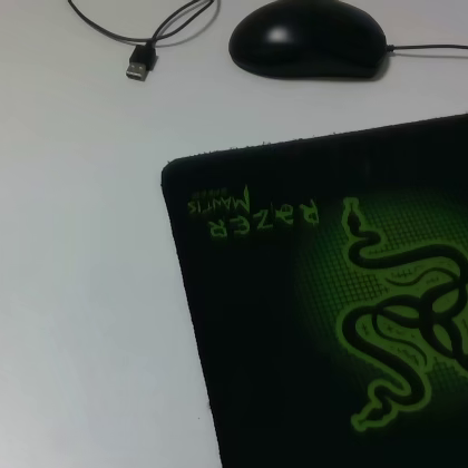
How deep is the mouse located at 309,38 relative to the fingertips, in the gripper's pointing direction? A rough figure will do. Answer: Estimated 392 millimetres.
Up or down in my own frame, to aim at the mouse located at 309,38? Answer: Camera frame says up.
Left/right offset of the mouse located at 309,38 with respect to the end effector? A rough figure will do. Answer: 78 millimetres right, roughly.
